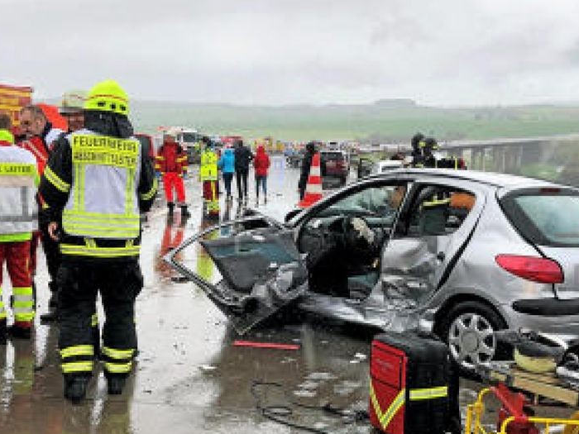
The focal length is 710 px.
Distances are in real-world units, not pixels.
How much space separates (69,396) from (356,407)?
1.89m

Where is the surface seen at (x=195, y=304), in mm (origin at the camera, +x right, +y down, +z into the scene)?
(-1005, 937, 7488)

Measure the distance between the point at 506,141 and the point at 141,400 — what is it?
7100cm

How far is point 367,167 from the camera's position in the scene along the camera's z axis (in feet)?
74.3

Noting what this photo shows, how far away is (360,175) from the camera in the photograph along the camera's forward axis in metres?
19.8

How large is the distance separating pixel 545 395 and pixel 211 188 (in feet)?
43.9

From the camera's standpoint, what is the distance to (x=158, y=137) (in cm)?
3950

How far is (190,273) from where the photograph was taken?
6.21m

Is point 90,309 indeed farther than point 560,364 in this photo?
Yes

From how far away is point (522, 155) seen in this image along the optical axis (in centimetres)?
5908

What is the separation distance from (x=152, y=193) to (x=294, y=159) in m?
42.1

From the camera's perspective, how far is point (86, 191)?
4553mm

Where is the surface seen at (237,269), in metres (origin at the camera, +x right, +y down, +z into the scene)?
(-0.46, 0.46, 6.28)

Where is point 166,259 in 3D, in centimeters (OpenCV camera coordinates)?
(-107, 37, 609)

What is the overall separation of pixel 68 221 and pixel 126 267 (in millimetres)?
490

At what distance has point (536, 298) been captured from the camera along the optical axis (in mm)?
5001

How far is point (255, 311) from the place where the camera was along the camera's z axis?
243 inches

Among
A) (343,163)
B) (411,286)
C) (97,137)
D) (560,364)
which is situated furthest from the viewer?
(343,163)

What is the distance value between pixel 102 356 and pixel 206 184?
476 inches

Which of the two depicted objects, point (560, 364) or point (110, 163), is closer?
point (560, 364)

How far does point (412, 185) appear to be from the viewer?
5.93 meters

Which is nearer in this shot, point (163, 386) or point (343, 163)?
point (163, 386)

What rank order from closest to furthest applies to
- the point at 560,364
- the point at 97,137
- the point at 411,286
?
the point at 560,364, the point at 97,137, the point at 411,286
